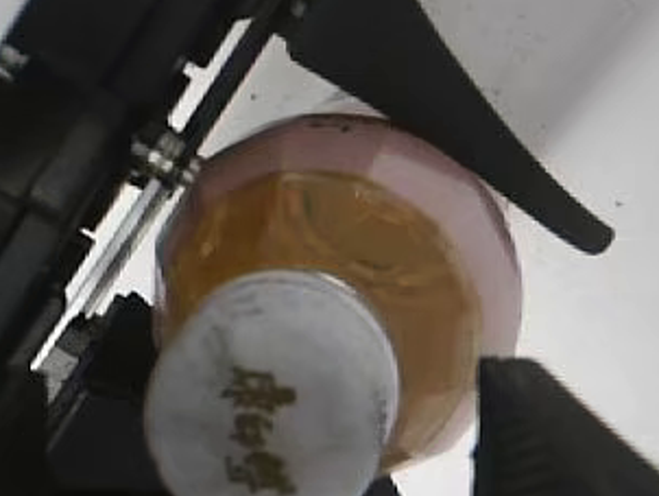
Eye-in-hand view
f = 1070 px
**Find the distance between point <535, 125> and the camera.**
33.4 centimetres.

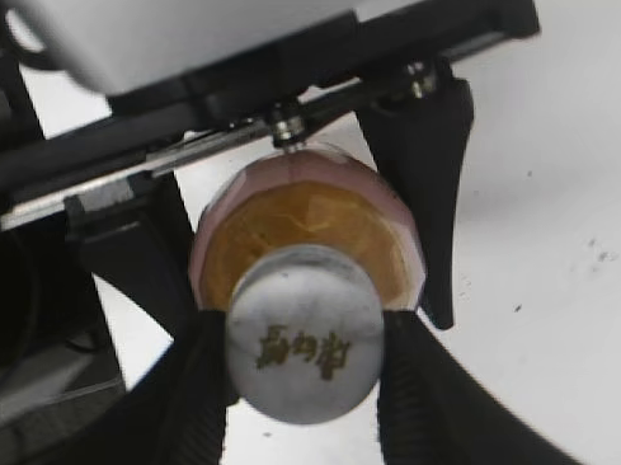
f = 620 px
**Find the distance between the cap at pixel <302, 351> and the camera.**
11.1 centimetres.

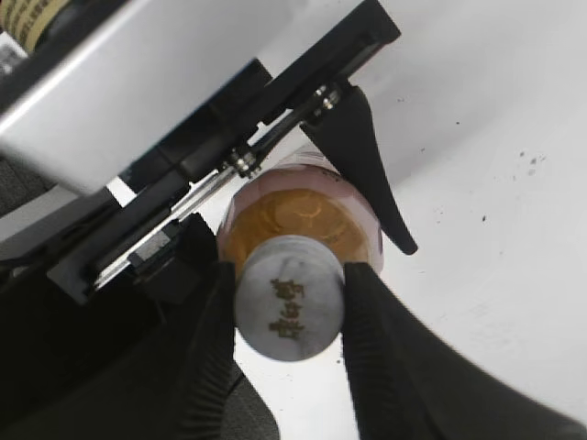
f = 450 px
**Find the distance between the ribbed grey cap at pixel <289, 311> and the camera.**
11.5 centimetres.

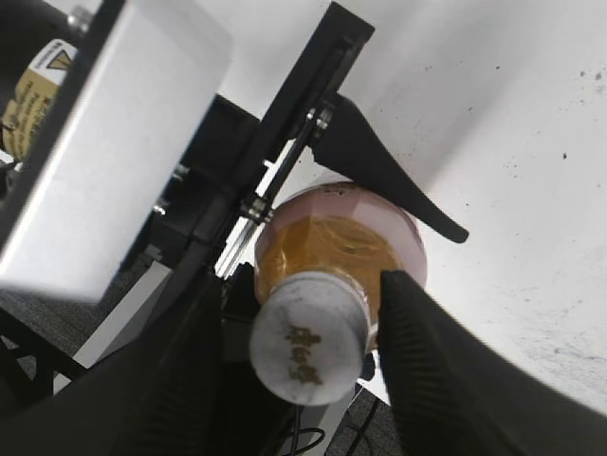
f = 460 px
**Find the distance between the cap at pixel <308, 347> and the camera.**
11.7 centimetres.

